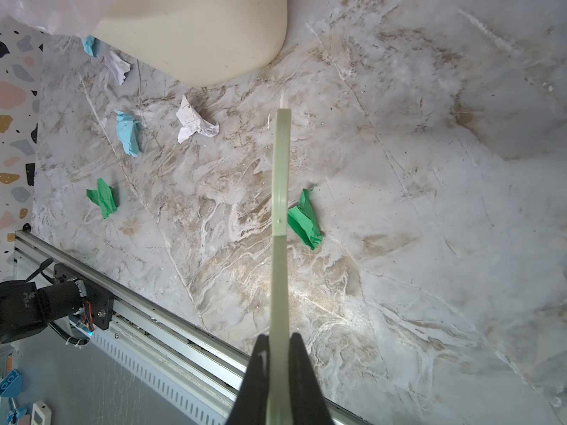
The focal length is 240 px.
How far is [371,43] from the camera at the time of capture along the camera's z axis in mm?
268

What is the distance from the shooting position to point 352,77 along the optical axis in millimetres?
277

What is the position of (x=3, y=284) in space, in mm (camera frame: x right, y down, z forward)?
(-463, 111, 385)

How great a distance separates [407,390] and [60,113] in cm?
78.1

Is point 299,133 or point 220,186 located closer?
point 299,133

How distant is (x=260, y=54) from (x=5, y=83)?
68.2 centimetres

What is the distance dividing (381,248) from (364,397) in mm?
165

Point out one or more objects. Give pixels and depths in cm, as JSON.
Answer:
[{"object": "paper scraps", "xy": [198, 121], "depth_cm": 33.8}]

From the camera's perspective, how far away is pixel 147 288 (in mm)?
421

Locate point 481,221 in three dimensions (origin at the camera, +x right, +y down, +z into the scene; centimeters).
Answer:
(19.2, 0.8, 23.5)

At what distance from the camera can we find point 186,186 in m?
0.381

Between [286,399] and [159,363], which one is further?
[159,363]

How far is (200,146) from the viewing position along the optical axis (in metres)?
0.367

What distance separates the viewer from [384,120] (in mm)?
265

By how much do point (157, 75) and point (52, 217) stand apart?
0.419 meters

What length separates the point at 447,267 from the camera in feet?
0.812

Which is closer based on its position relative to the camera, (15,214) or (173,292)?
(173,292)

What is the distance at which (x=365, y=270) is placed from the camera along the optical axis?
278 mm
